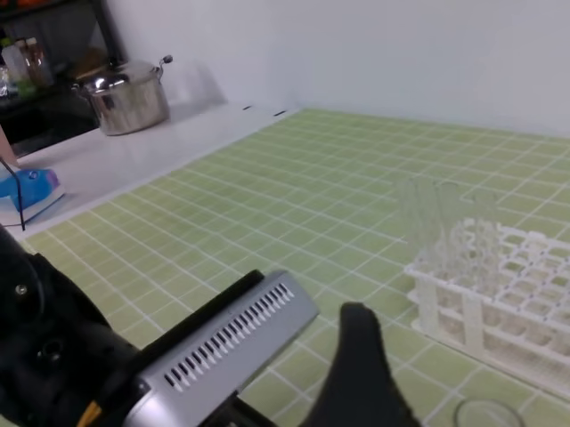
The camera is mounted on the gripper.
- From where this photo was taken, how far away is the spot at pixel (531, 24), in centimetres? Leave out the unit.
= 75
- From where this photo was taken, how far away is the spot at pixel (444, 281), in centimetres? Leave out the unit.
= 43
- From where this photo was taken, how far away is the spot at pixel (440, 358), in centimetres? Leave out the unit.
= 46
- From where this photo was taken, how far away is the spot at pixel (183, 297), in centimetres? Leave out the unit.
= 63
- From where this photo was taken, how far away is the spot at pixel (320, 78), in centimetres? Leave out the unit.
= 113
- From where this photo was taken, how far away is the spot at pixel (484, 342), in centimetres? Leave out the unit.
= 43
